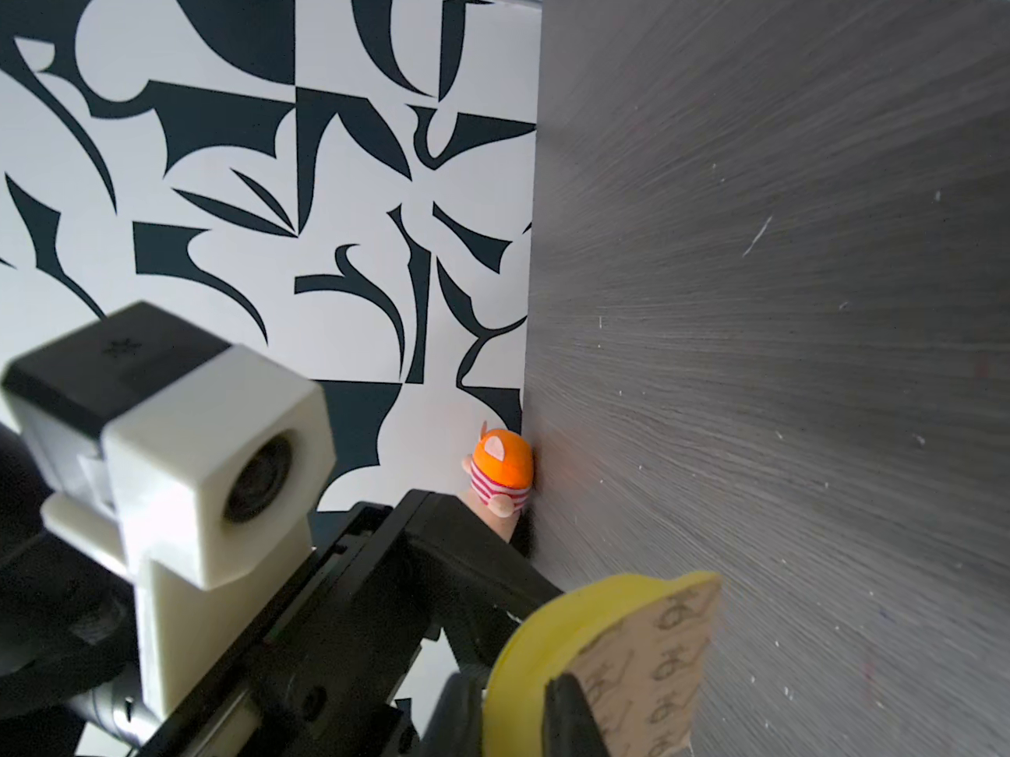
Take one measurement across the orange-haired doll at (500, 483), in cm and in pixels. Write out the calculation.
Actual span: about 8.2 cm
Endpoints: (464, 470), (527, 493)
Apparent span = sqrt((527 - 464)^2 + (493 - 470)^2) = 67 px
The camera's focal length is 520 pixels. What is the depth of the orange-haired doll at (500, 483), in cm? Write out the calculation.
Depth = focal length * actual span / apparent span = 520 * 8.2 / 67 = 63.6 cm
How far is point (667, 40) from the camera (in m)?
0.338
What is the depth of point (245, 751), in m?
0.128
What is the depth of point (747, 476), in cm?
24.7
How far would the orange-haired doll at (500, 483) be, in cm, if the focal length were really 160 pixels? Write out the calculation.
Depth = focal length * actual span / apparent span = 160 * 8.2 / 67 = 19.6 cm
